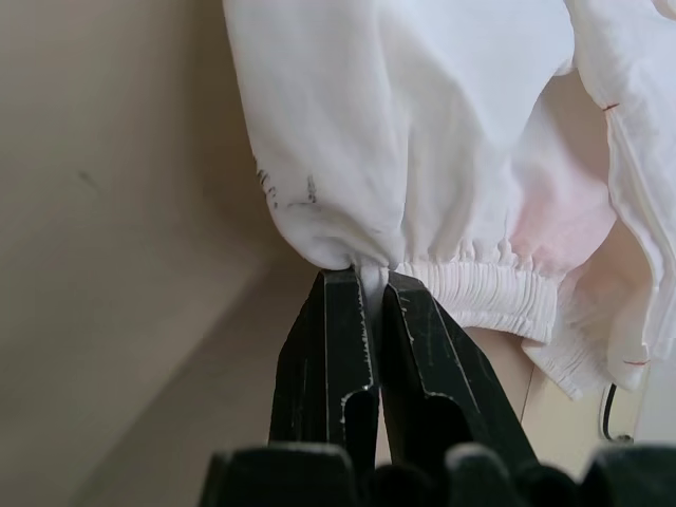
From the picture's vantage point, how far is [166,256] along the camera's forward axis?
0.083 m

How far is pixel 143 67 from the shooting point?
0.250ft

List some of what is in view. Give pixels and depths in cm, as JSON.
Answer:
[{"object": "gathered elastic waistband", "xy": [482, 290], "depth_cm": 12.5}]

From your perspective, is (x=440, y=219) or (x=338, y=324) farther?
(x=440, y=219)

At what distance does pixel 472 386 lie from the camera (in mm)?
62

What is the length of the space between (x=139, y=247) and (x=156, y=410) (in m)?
0.034

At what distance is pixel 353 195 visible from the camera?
3.07 inches

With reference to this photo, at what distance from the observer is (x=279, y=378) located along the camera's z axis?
2.57 inches

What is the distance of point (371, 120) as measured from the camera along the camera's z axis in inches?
2.94

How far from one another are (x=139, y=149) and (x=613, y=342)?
0.577 ft

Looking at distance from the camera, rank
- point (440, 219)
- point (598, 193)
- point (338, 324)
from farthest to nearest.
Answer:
point (598, 193)
point (440, 219)
point (338, 324)

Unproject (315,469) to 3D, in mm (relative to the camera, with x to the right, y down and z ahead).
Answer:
(-2, 26, 49)

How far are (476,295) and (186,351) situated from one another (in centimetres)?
8.3

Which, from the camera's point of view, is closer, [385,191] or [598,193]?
[385,191]

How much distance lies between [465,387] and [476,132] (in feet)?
0.197

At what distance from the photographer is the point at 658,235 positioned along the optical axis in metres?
0.143

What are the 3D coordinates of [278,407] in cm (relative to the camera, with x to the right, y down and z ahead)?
(-0.8, 2.3, 6.1)

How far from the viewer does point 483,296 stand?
0.127 m
